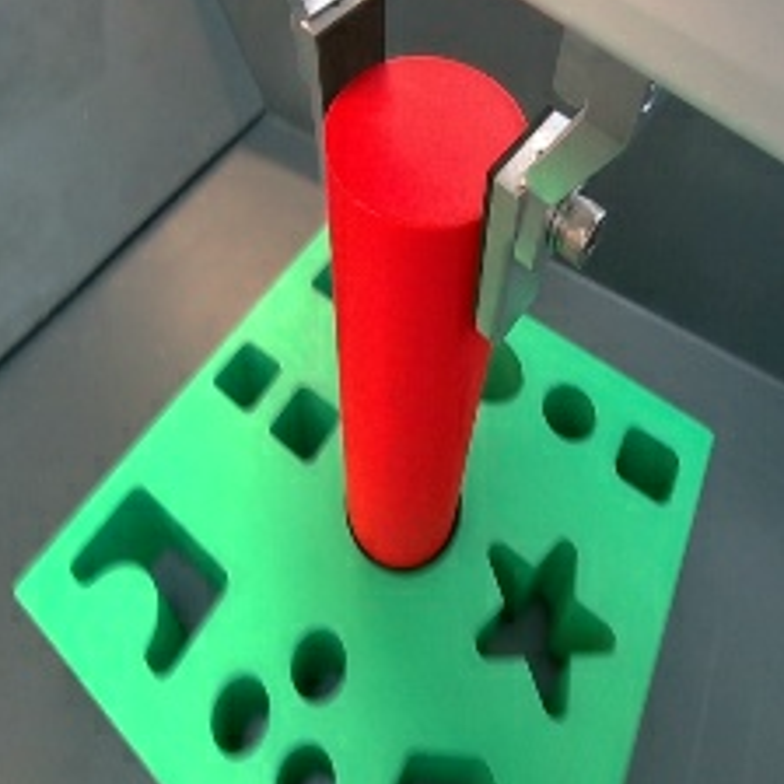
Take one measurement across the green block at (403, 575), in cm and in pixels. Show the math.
True size ≈ 23.8 cm
Edges: (124, 462), (650, 675)
Apparent size = sqrt((650 - 124)^2 + (675 - 462)^2) = 567 px
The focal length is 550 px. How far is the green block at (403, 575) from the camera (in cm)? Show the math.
Depth = focal length * true size / apparent size = 550 * 23.8 / 567 = 23.1 cm
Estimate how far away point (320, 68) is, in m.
0.137
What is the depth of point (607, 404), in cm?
27.5
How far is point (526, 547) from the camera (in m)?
0.238
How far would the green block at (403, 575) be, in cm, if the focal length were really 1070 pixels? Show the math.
Depth = focal length * true size / apparent size = 1070 * 23.8 / 567 = 44.9 cm
